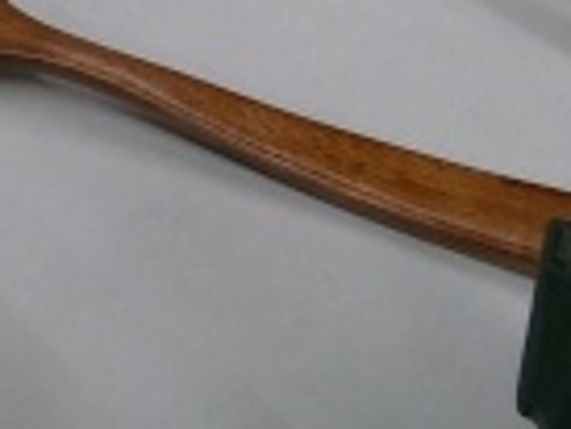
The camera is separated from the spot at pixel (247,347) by 143 mm.
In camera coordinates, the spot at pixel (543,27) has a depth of 193 mm.
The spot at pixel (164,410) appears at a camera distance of 135 mm.
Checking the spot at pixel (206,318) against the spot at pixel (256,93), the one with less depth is the spot at pixel (206,318).
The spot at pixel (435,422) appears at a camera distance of 140 mm.
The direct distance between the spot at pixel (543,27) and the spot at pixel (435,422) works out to 91 mm.
